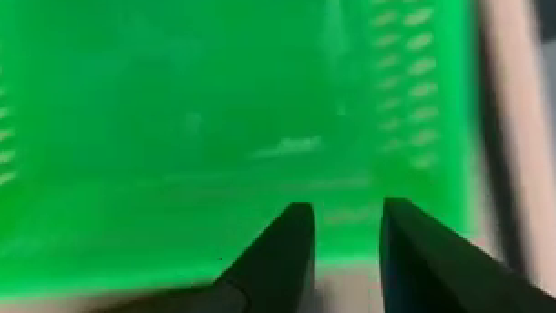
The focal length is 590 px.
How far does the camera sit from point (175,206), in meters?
0.232 m
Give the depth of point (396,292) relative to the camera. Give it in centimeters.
9.2 cm
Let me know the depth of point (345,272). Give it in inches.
10.9 in
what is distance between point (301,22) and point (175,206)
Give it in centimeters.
8.9 cm
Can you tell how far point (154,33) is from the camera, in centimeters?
23.6 cm
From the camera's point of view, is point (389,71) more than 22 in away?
no
